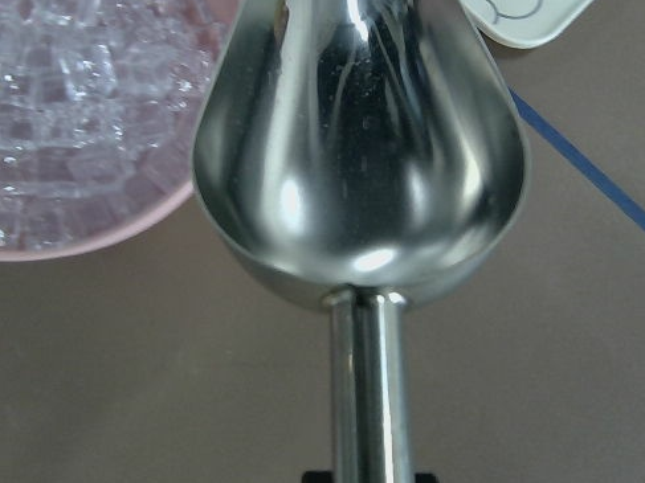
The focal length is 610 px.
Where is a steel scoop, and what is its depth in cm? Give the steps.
Location: (362, 156)
Opposite edges: (193, 161), (479, 264)
Span in pixels = sqrt((479 - 193)**2 + (264 - 161)**2) = 304 px
Real span ~ 6.8 cm
Distance from the camera = focal length * real span / span in pixels = 610 * 6.8 / 304 = 13.6 cm
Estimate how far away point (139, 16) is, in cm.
33.2
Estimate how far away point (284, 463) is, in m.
0.330
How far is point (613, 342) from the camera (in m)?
0.360
